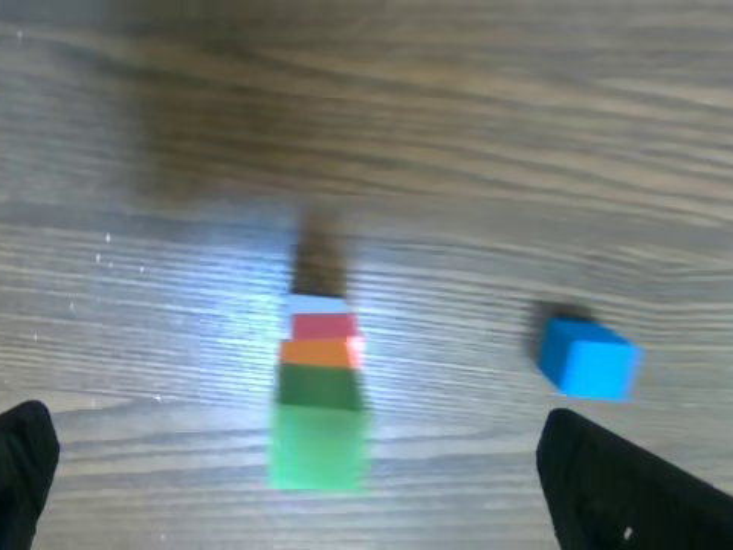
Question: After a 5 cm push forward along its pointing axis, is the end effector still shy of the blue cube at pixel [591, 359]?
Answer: yes

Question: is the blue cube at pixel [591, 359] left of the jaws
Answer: no

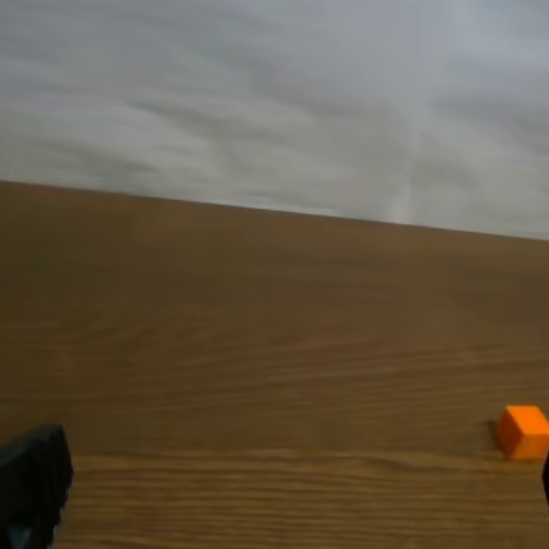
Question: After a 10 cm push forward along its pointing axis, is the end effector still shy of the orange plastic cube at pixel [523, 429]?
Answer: yes

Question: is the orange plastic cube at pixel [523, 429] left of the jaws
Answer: no

